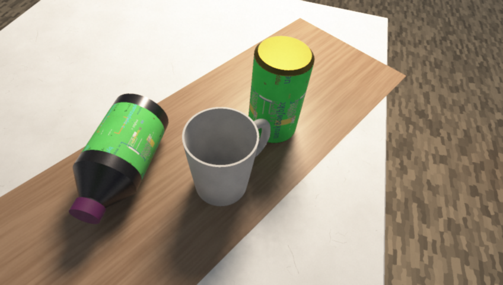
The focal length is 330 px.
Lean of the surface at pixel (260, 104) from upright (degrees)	0
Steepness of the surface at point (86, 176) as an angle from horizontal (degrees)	39
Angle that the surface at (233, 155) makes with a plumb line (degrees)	5
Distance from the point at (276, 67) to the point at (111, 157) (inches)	7.4
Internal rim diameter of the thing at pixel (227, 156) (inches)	2.8
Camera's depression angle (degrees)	52
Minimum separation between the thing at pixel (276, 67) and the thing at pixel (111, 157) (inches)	4.0
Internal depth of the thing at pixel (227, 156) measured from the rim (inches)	3.3
